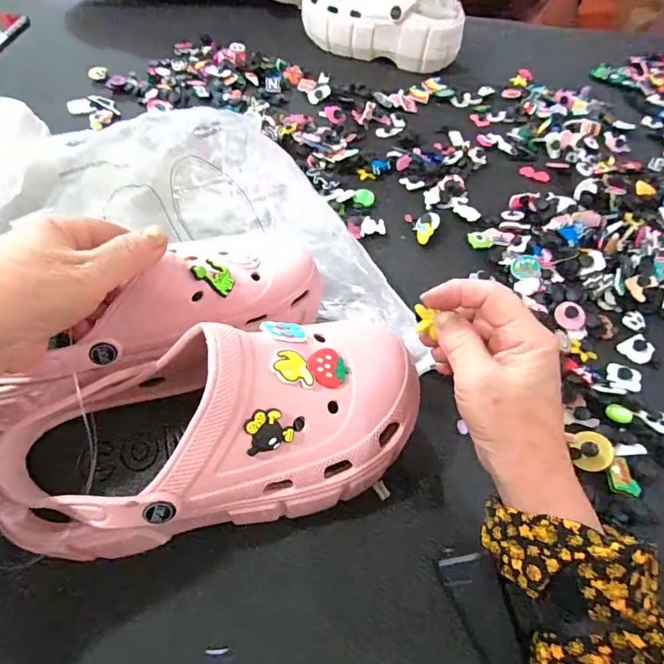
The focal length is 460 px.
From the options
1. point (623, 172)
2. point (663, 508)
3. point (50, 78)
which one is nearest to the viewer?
point (623, 172)

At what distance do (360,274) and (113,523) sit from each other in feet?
0.925

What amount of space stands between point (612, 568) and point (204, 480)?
0.669 feet

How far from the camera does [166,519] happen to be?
23.7 centimetres

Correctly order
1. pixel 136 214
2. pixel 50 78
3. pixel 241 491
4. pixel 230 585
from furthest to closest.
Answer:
1. pixel 50 78
2. pixel 136 214
3. pixel 230 585
4. pixel 241 491

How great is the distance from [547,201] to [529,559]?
0.399m

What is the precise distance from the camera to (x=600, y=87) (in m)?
0.703

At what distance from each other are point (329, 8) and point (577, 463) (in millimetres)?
706

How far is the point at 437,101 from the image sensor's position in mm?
665

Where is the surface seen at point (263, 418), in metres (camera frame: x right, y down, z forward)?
(-0.037, 0.048, 0.247)

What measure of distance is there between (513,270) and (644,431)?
0.181m

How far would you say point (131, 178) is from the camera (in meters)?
0.447

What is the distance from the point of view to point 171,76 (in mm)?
653

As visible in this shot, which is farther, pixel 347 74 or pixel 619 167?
pixel 347 74

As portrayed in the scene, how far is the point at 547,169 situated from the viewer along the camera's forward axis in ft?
1.869

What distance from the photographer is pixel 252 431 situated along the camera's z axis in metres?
0.245

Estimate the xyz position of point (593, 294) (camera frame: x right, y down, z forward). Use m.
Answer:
(0.245, -0.034, 0.428)

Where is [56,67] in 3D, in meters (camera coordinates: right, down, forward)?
(-0.431, -0.411, 0.733)

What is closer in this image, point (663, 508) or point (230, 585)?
point (230, 585)

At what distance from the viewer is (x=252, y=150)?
1.557 ft

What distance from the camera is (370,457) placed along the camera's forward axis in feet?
0.910

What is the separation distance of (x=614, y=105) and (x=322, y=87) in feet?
1.372
